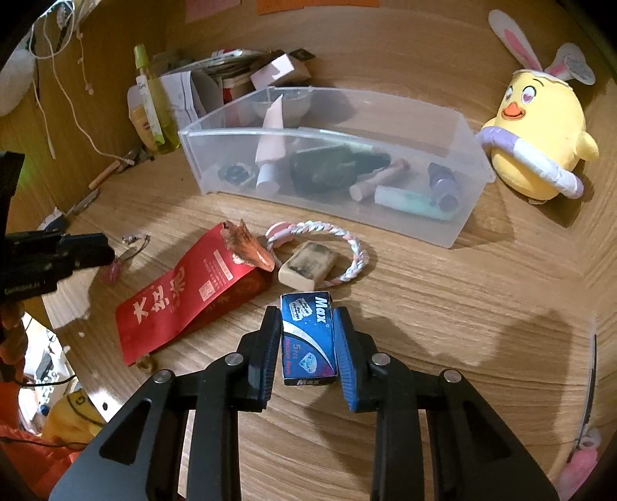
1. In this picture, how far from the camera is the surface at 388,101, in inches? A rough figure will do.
9 inches, roughly.
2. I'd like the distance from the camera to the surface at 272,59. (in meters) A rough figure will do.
That's 0.27 meters.
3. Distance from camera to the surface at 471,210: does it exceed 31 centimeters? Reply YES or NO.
NO
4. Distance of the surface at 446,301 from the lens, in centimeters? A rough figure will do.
I'd say 14 centimeters.
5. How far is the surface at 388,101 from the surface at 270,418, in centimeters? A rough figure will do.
That's roughly 32 centimeters.
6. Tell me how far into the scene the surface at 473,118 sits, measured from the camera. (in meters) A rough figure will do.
It's roughly 0.26 meters from the lens.
